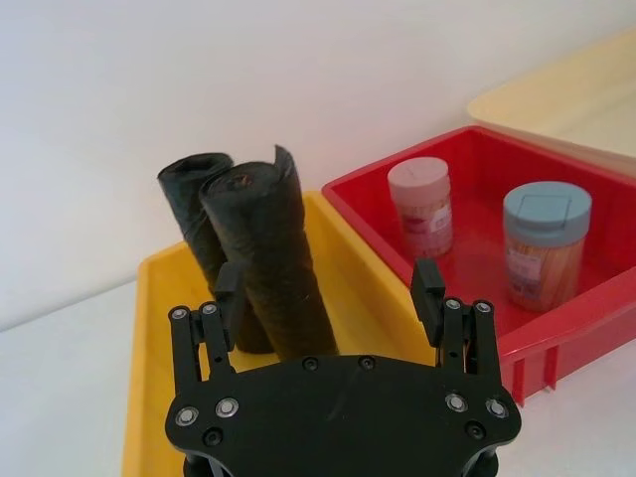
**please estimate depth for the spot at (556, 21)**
50.0 cm

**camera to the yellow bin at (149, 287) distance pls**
32.6 cm

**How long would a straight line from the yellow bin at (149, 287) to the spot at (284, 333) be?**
14.5 cm

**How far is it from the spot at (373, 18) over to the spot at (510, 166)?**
21.1 cm

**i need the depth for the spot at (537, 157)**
32.9 cm

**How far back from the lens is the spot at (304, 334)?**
24.9 cm

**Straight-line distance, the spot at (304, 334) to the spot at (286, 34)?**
29.6 cm

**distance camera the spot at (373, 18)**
41.2 cm

